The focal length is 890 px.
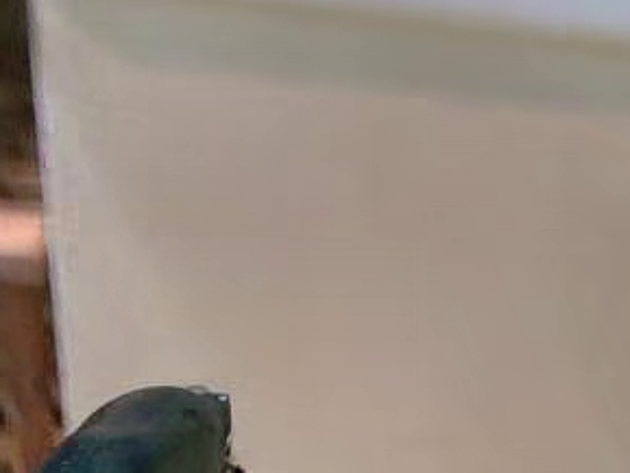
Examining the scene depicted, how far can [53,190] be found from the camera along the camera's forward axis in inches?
12.74

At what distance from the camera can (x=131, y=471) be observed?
0.074 metres

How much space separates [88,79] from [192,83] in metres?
0.033

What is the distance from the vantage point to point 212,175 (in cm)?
32.4

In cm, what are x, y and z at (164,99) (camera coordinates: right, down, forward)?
(-4.9, -4.5, 30.7)

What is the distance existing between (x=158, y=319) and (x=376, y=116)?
119mm

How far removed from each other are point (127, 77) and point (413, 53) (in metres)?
0.095

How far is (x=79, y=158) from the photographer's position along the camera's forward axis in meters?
0.317

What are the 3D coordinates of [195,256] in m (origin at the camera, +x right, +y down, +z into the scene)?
(-0.045, 0.008, 0.342)

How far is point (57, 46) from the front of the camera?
11.62 inches

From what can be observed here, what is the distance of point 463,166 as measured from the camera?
0.332 meters

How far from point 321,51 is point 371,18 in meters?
0.020

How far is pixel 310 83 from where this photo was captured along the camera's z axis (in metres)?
0.308

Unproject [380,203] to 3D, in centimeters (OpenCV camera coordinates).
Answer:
(2.5, -1.2, 33.7)

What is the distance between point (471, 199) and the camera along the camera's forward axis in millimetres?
340

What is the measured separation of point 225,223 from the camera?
0.336m
